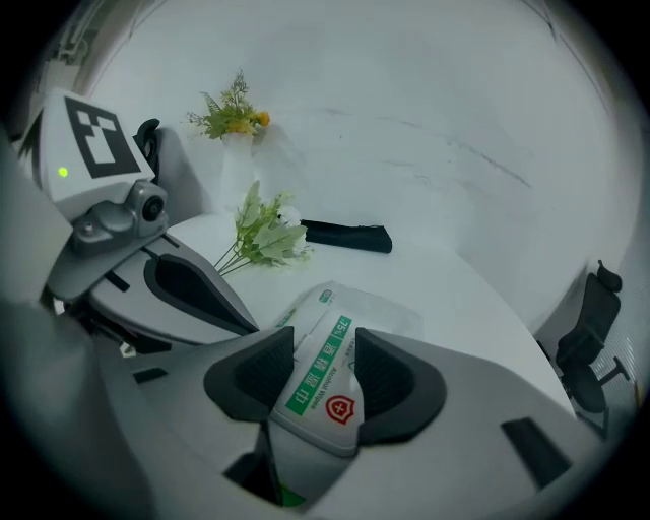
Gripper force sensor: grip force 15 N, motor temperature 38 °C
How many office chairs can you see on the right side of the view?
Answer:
Just one.
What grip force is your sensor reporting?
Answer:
15 N
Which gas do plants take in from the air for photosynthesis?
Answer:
Carbon dioxide.
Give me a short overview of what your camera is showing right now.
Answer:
My gripper is holding a white package with a green label and a red emblem above a white table. Nearby are some artificial-looking flowers, a white vase with greenery and a long black object. Another gripper with a black and white marker is on the left, and a black office chair stands off to the right.
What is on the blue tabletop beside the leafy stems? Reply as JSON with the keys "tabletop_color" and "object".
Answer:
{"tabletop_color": "white, not blue", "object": "a long black object"}
Give me the depth of the pack at <351, 306>. No need to be exact. Use a full sentence.
Answer:
The camera's distance to the pack at <351, 306> comes out to 5 inches.
